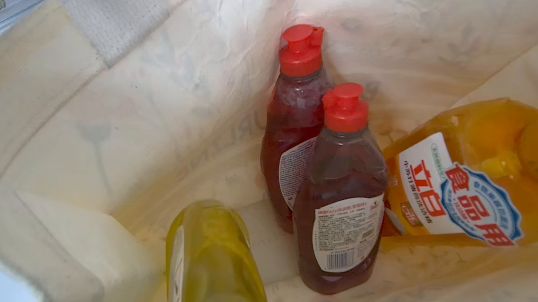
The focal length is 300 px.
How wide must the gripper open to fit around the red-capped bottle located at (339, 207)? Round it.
about 6 centimeters
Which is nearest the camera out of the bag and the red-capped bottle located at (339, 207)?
the bag
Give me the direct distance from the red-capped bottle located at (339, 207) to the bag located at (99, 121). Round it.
about 17 centimeters
